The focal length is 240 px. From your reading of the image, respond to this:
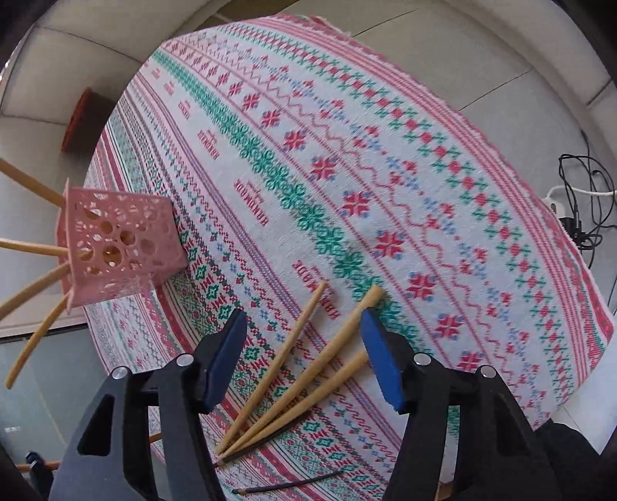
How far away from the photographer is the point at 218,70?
0.161m

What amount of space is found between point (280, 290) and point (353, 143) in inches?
3.75

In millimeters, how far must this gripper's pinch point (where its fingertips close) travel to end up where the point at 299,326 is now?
7

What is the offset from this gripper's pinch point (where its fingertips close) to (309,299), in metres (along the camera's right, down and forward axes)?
(0.002, -0.011, 0.003)

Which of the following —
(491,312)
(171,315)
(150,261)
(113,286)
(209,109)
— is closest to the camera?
(491,312)

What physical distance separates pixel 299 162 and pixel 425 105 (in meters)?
0.084

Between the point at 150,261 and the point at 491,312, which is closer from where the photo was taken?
the point at 491,312

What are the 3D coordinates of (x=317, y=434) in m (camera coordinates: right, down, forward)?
(0.010, 0.129, 0.134)

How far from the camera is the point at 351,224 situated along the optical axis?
0.123 meters

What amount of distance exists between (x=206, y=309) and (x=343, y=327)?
0.102m

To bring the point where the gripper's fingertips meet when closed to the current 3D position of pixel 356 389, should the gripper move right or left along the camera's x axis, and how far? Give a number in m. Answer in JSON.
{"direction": "right", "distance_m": 0.030}

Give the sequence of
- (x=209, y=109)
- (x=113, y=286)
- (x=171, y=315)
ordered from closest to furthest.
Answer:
(x=113, y=286) < (x=209, y=109) < (x=171, y=315)

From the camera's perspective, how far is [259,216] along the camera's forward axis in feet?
0.472

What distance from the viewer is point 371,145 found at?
4.59 inches

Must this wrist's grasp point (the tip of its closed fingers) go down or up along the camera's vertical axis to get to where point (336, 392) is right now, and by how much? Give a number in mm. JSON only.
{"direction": "down", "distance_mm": 50}

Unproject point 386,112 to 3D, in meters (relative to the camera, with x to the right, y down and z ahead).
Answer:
(0.046, -0.080, 0.112)

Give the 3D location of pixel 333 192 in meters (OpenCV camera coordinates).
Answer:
(0.016, -0.034, 0.126)

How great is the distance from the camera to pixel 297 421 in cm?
14.1

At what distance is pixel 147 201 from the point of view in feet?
0.506

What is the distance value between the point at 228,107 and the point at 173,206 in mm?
94

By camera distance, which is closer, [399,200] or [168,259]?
[399,200]

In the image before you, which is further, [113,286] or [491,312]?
[113,286]

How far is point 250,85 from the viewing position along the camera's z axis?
5.76 inches

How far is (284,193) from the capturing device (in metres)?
0.137

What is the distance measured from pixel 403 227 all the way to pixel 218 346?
102 millimetres

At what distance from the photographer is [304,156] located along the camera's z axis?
0.430 feet

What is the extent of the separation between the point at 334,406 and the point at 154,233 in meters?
0.175
